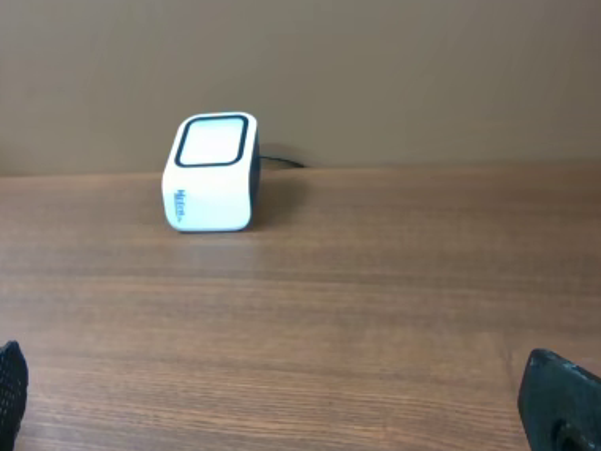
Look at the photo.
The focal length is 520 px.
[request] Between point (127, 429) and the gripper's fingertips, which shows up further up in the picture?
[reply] In the picture, the gripper's fingertips appear further up.
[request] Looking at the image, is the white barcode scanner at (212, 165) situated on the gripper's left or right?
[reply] I'm going with left.
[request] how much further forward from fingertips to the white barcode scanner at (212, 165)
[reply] About 0.405 m along the axis.
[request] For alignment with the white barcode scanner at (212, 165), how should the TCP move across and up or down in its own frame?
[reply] Move 0.064 m to the left and 0.125 m down.
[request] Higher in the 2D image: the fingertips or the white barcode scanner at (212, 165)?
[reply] In the 2D image, the white barcode scanner at (212, 165) appears higher than the fingertips.
